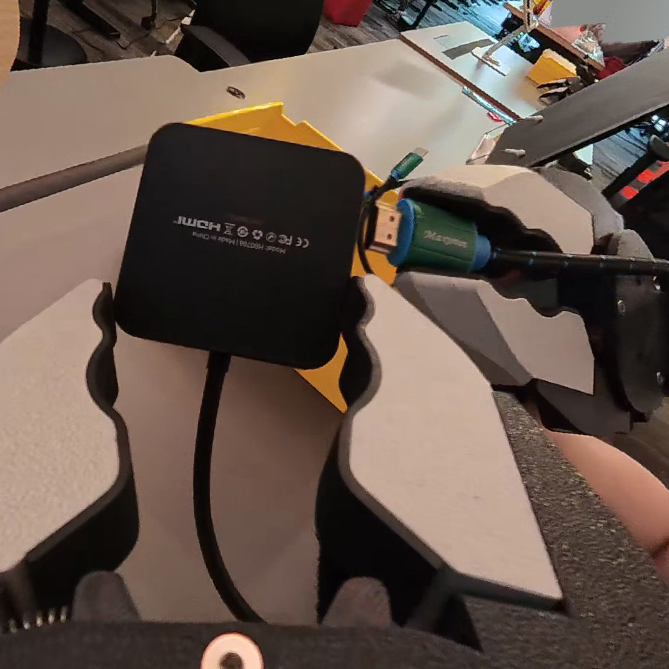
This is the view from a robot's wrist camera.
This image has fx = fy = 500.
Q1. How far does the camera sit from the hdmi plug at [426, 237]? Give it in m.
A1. ~0.149 metres

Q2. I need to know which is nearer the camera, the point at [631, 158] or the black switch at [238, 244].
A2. the black switch at [238, 244]

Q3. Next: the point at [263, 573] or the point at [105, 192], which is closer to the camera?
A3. the point at [263, 573]

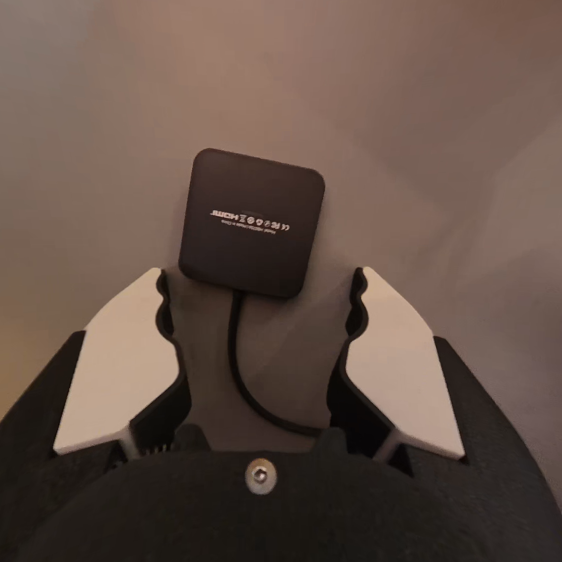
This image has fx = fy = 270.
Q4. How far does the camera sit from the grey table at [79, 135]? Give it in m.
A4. ~0.129 metres

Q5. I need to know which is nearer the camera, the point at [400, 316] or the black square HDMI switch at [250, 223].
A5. the point at [400, 316]

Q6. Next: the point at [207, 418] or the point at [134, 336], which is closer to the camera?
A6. the point at [134, 336]

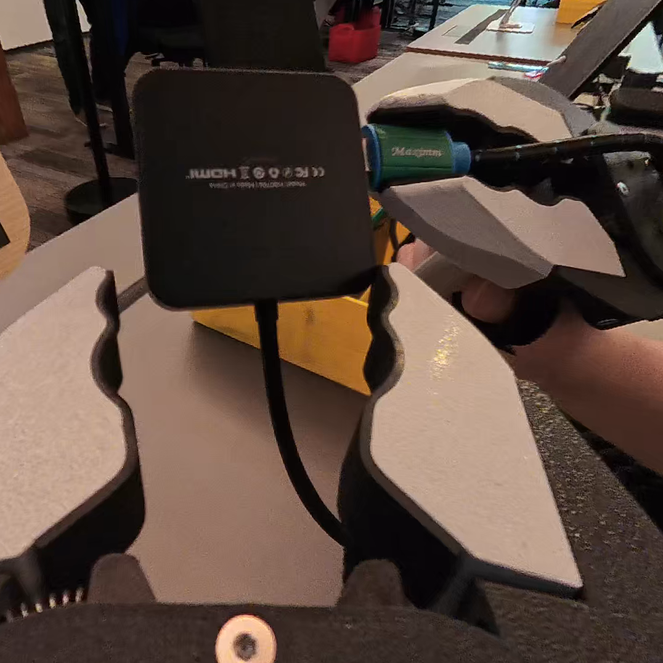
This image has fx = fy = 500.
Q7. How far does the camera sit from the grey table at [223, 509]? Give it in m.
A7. ~0.345 metres

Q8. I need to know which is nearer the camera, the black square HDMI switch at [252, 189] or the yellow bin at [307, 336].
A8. the black square HDMI switch

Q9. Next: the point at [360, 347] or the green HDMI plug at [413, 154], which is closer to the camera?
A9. the green HDMI plug at [413, 154]

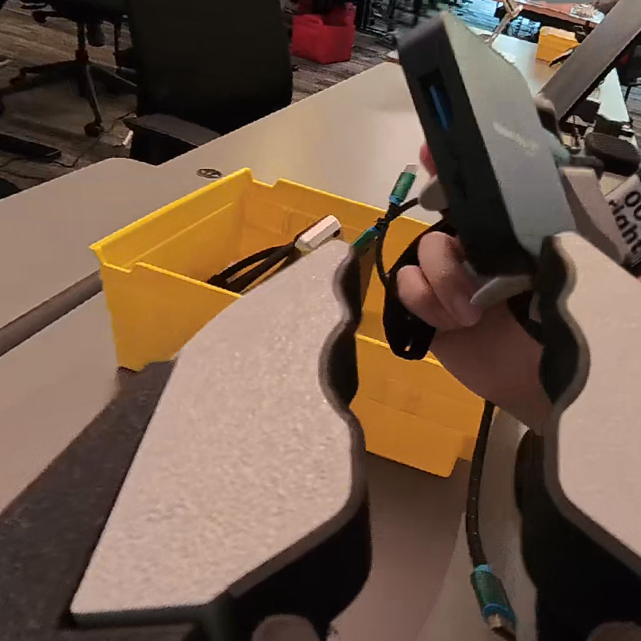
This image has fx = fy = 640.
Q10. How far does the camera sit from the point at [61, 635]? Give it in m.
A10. ~0.068 metres

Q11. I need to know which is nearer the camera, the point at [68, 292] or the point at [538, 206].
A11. the point at [538, 206]

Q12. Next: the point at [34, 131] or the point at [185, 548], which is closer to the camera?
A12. the point at [185, 548]

